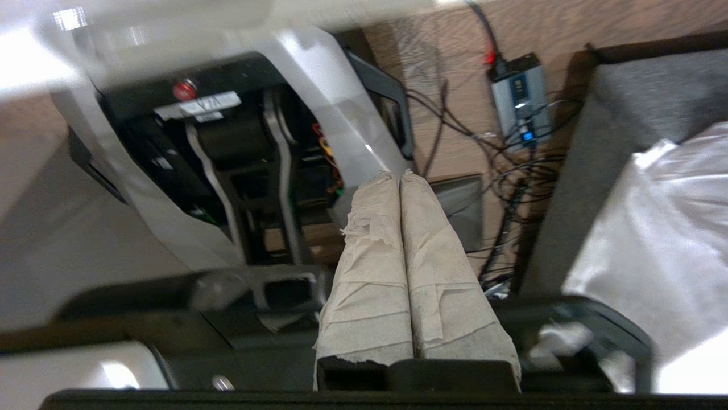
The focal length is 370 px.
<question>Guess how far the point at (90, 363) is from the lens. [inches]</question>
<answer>That's 10 inches.</answer>
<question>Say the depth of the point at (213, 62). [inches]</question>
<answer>Around 18 inches.</answer>
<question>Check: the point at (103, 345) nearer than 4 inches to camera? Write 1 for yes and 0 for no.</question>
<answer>0</answer>
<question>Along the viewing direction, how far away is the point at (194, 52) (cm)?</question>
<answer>That's 45 centimeters.</answer>
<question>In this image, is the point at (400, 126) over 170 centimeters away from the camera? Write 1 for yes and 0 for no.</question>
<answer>0</answer>
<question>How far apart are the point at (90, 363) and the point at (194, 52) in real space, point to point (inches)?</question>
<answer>About 14 inches.</answer>
